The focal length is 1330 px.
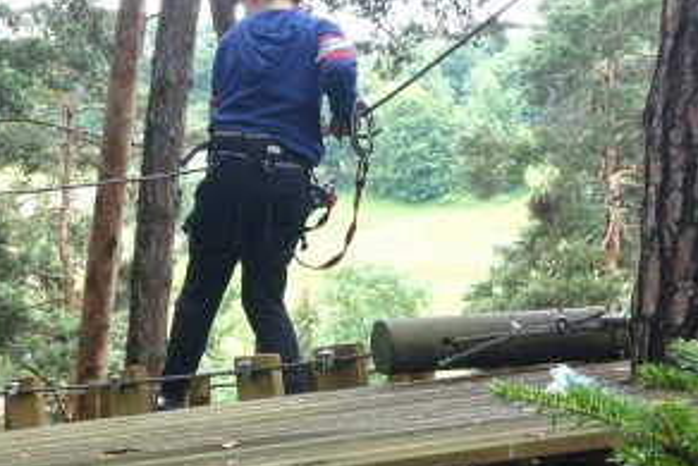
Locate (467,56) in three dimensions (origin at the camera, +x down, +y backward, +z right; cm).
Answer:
(-720, -5525, 483)

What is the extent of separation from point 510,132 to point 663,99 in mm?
15451

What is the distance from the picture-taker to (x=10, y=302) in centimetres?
1175

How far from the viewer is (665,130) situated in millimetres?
3325

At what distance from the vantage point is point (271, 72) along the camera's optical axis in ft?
15.6

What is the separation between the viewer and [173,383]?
17.4 feet

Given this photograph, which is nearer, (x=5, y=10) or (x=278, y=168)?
(x=278, y=168)

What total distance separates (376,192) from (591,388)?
196 feet

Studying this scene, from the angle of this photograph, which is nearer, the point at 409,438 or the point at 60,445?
the point at 409,438

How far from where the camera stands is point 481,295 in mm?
17686

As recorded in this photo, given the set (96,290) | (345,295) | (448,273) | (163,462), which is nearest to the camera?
(163,462)

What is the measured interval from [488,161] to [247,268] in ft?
43.6

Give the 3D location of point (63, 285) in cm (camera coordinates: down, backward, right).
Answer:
(65, -1631, -352)

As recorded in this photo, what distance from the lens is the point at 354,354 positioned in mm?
5163

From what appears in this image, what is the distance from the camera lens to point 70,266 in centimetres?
1748

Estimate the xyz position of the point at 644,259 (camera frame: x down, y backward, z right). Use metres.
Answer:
(0.07, -3.38, 0.74)

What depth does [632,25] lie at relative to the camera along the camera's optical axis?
17.4 meters

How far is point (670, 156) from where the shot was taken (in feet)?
10.8

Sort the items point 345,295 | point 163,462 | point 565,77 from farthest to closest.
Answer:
point 345,295
point 565,77
point 163,462

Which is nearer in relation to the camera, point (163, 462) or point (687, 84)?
point (163, 462)

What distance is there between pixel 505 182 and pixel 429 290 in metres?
23.2

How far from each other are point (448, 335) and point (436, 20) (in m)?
6.75

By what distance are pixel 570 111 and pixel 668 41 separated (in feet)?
47.0
